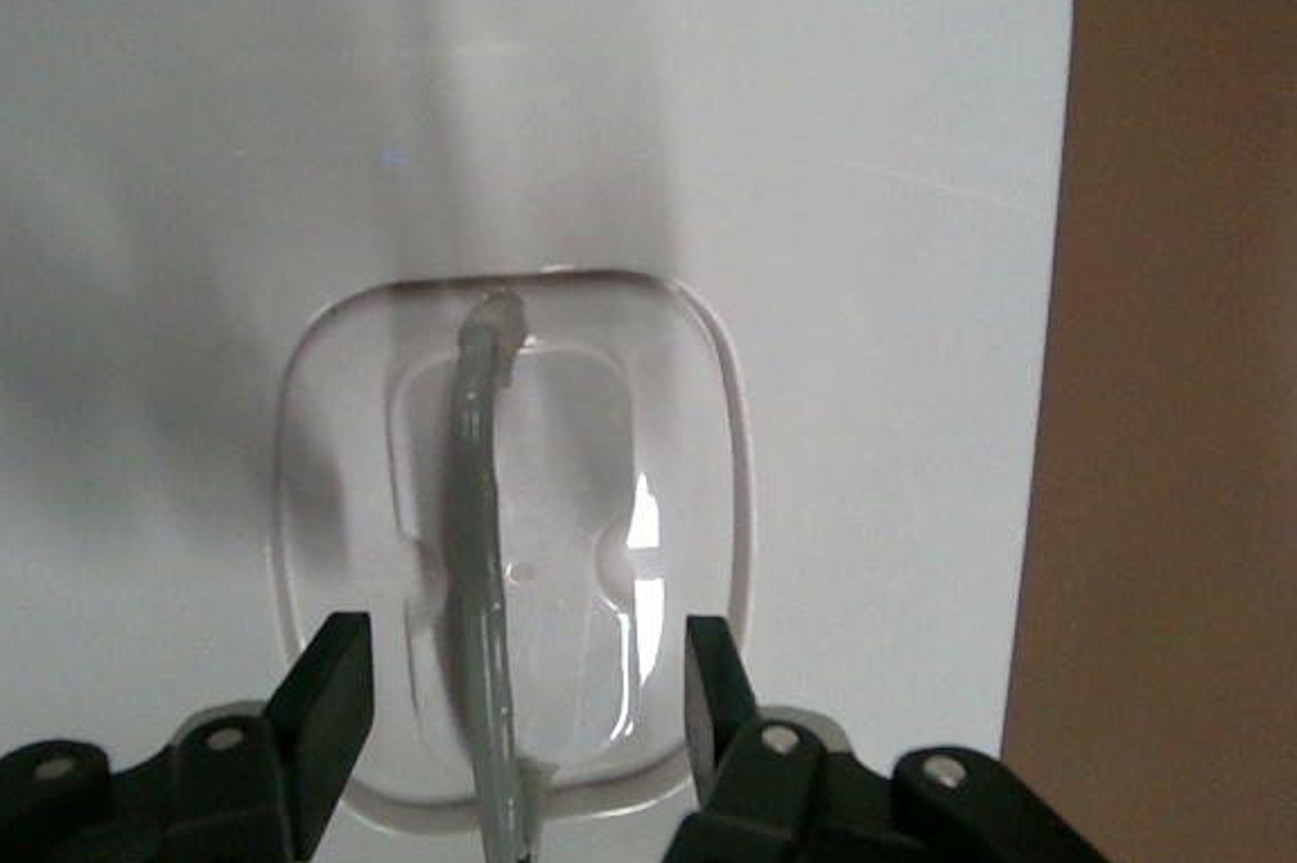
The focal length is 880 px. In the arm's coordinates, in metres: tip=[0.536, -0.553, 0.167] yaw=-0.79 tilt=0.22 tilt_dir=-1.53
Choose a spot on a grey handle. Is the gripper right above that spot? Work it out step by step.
Grey handle: pixel (480, 572)
Going straight down, the gripper lands at: (515, 630)
Error right in the picture ~ -0.006 m
Error up in the picture ~ 0.016 m
Picture right, in the arm's axes = (cos(yaw), sin(yaw)) = (cos(-0.79), sin(-0.79)) = (0.704, -0.710)
Picture up, in the arm's axes = (-sin(yaw), cos(yaw)) = (0.710, 0.704)
Move = error right * picture right + error up * picture up = -0.006 * (0.704, -0.710) + 0.016 * (0.710, 0.704) = (0.007, 0.016) m
Target = tip + move = (0.536, -0.553) + (0.007, 0.016) = (0.543, -0.537) m
Distance to move = sqrt(0.007**2 + 0.016**2) = 0.017 m
Lined up (within 0.02 m)? 0.017 < 0.02, so yes
